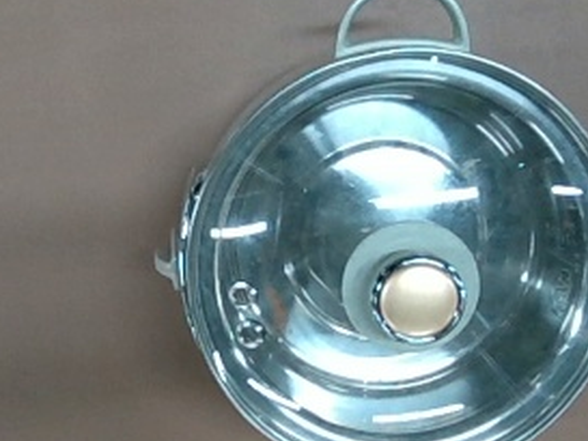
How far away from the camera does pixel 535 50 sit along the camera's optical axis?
1.862 ft

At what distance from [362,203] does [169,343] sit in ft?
0.57

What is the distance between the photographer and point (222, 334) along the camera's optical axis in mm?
475

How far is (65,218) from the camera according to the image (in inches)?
22.91

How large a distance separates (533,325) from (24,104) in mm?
364

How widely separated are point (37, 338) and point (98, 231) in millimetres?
92

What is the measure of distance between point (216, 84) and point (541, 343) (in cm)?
26.9

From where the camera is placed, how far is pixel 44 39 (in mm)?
565

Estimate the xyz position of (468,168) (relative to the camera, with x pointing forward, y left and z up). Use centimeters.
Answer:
(53.7, -11.0, 3.2)

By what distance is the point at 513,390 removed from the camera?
1.600ft

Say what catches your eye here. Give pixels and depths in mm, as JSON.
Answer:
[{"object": "pot", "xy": [408, 269], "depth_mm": 410}]

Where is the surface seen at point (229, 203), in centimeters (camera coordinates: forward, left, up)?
(48.2, 3.7, 0.9)

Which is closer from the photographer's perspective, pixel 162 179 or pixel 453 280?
pixel 453 280

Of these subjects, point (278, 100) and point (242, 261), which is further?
point (242, 261)

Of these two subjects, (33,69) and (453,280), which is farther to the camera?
(33,69)

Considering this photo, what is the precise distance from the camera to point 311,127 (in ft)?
1.69

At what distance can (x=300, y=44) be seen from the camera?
1.859 ft

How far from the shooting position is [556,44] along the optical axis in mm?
567
